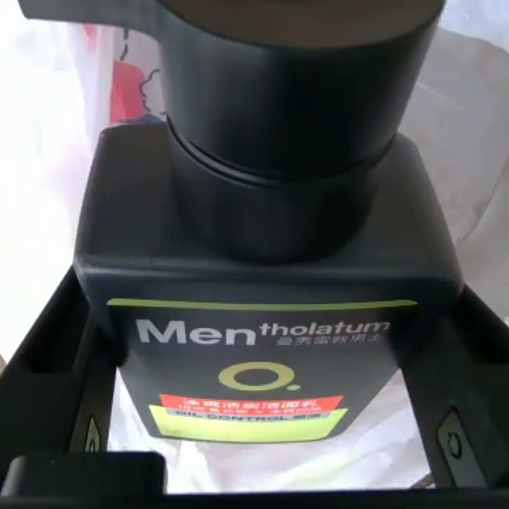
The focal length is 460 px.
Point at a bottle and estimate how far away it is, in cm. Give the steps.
Pixel: (265, 263)
Opposite edges: (80, 226), (437, 202)
Span in the image = √((437 - 80)² + (226 - 202)²) = 358 px
Actual span ≈ 6.6 cm
Distance from the camera = focal length × actual span / span in the image = 460 × 6.6 / 358 = 8.5 cm
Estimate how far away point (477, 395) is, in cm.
7.6
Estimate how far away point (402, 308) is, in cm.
8.5
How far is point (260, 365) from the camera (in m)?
0.101
